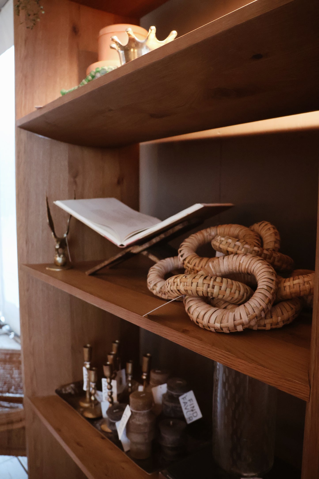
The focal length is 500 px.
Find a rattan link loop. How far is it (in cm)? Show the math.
Position in the image: (193, 284)
Edges: (147, 276), (251, 295)
Size in the image = sqrt((251 - 147)^2 + (295 - 276)^2) = 106 px
True size ≈ 15.1 cm
Depth = focal length * true size / size in the image = 500 * 15.1 / 106 = 71.2 cm
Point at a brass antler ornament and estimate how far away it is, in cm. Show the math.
Position in the image: (59, 244)
Edges: (46, 196), (62, 268)
Size in the image = sqrt((62 - 46)^2 + (268 - 196)^2) = 74 px
True size ≈ 17.3 cm
Depth = focal length * true size / size in the image = 500 * 17.3 / 74 = 116.9 cm
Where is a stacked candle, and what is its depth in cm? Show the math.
Position in the image: (141, 424)
Edges: (140, 458), (141, 391)
Size in the image = sqrt((141 - 140)^2 + (458 - 391)^2) = 67 px
True size ≈ 13.4 cm
Depth = focal length * true size / size in the image = 500 * 13.4 / 67 = 100.0 cm
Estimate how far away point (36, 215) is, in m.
1.24
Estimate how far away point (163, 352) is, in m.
1.33
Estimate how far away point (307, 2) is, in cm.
58.0
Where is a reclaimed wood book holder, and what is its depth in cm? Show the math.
Position in the image: (150, 246)
Edges: (86, 273), (203, 220)
Size in the image = sqrt((203 - 86)^2 + (273 - 220)^2) = 128 px
True size ≈ 25.2 cm
Depth = focal length * true size / size in the image = 500 * 25.2 / 128 = 98.4 cm
